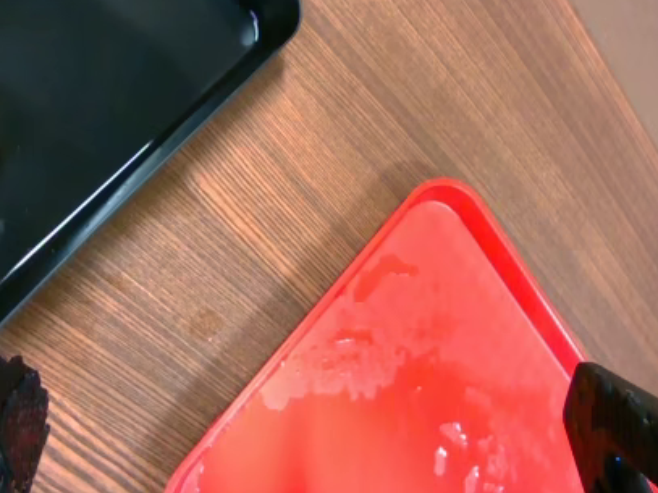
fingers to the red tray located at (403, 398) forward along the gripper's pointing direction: 18 centimeters.
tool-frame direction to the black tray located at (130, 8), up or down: Up.
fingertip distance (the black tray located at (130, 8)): 25 centimeters.
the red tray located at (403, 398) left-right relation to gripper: Right.
